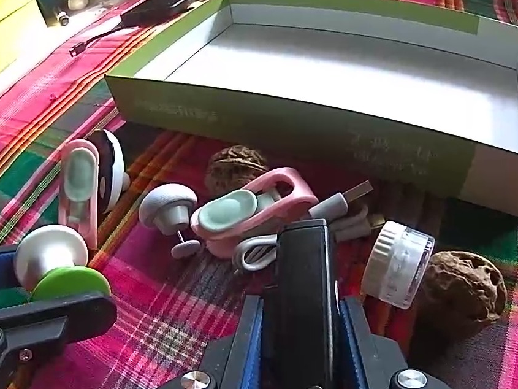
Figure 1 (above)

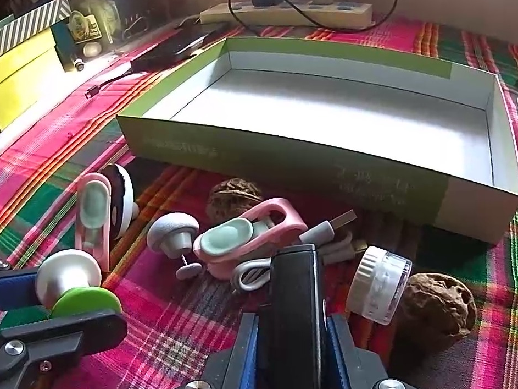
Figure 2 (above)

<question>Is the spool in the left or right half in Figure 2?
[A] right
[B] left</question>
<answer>[B] left</answer>
